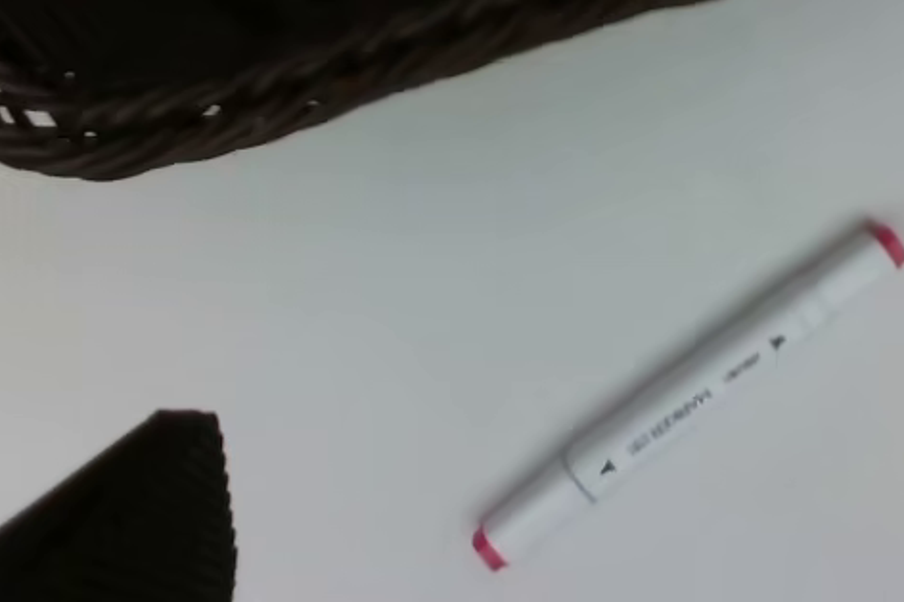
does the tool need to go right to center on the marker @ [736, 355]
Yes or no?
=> Yes
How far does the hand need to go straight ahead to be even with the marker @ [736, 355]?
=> 17.3 cm
